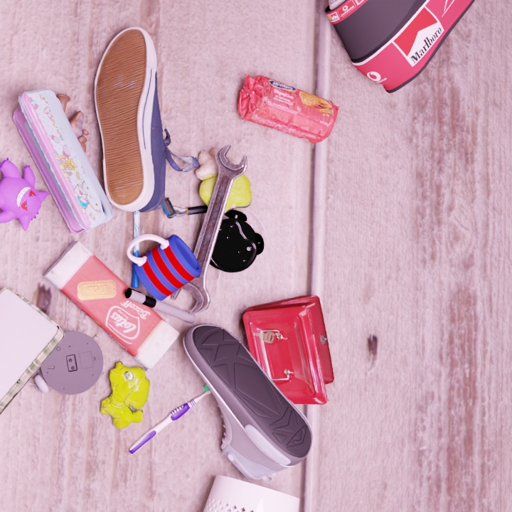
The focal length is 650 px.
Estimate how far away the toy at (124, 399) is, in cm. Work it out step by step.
Endpoints: (134, 366), (117, 428)
Physical size ≈ 10.0 cm
Size in pixels = √((134 - 117)² + (428 - 366)²) = 64 px
Distance = focal length × physical size / size in pixels = 650 × 10.0 / 64 = 101.6 cm
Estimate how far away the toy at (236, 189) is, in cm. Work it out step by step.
Endpoints: (195, 172), (250, 204)
Physical size ≈ 10.5 cm
Size in pixels = √((250 - 195)² + (204 - 172)²) = 64 px
Distance = focal length × physical size / size in pixels = 650 × 10.5 / 64 = 106.6 cm
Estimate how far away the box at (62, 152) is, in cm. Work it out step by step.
Endpoints: (27, 91), (95, 227)
Physical size ≈ 22.3 cm
Size in pixels = √((95 - 27)² + (227 - 91)²) = 152 px
Distance = focal length × physical size / size in pixels = 650 × 22.3 / 152 = 95.4 cm
